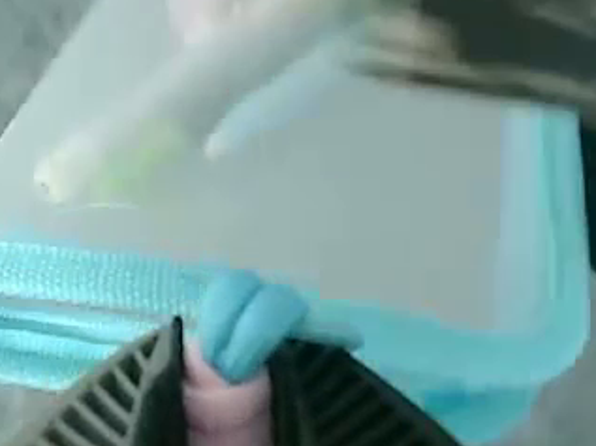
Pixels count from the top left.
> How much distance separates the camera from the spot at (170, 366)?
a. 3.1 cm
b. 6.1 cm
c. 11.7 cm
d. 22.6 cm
c
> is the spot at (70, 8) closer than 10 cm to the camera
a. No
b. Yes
a
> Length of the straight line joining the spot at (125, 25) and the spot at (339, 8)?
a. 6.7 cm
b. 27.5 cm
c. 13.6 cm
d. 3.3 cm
a
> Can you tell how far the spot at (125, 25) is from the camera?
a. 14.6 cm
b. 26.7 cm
b
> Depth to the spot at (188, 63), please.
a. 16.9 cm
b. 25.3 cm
b
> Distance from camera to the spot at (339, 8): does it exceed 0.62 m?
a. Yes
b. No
b
